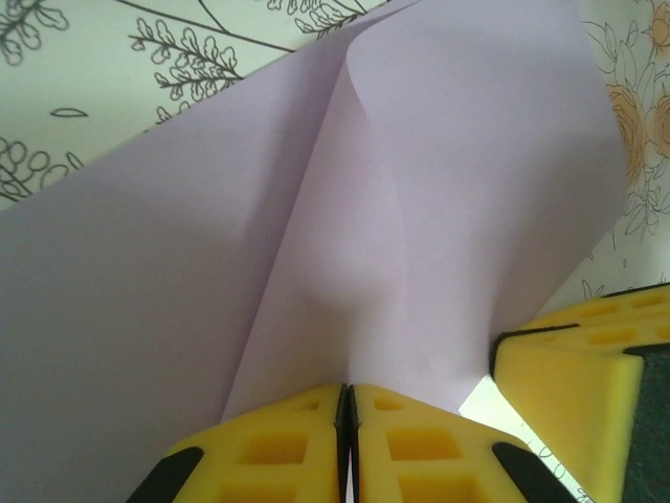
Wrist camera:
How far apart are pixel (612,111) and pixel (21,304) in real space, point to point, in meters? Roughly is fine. 0.18
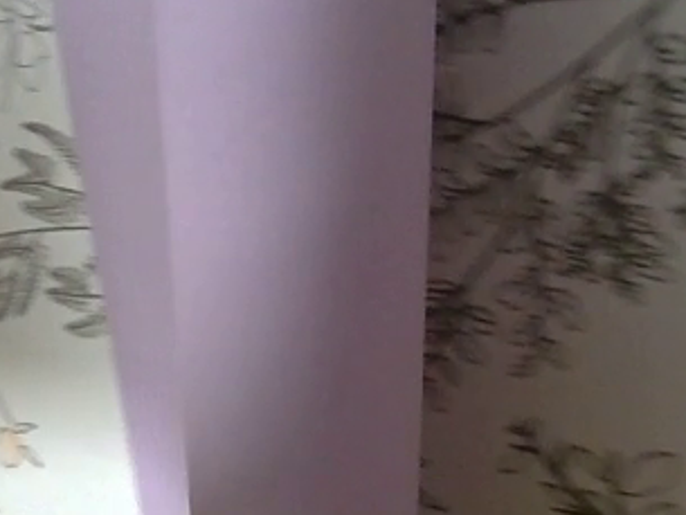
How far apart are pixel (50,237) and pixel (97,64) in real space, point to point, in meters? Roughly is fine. 0.03
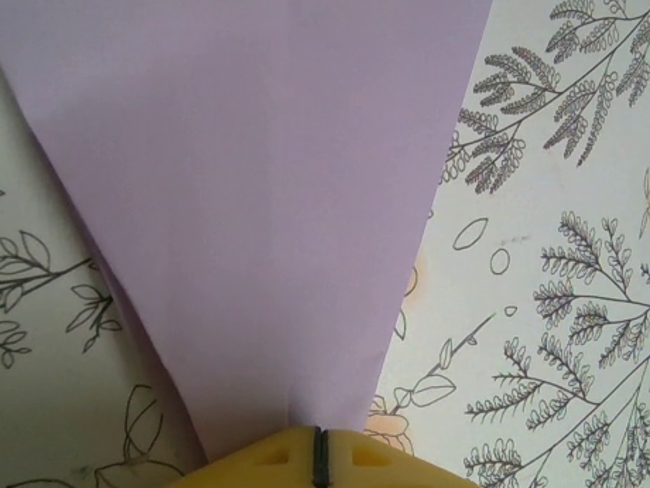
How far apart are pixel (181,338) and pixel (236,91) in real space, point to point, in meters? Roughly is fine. 0.04
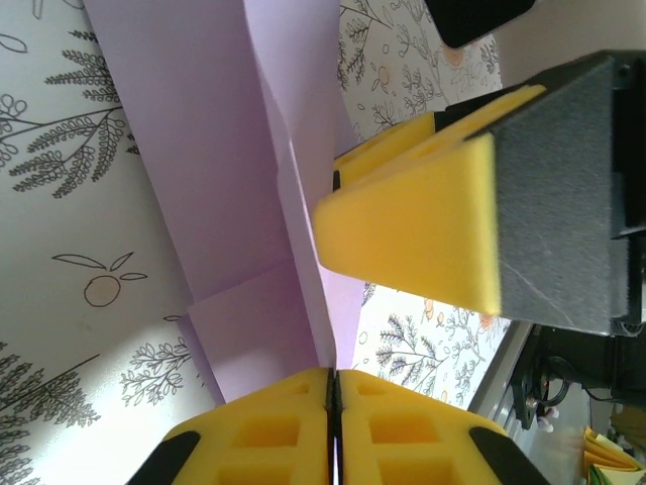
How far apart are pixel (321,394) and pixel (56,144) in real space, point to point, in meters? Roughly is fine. 0.08
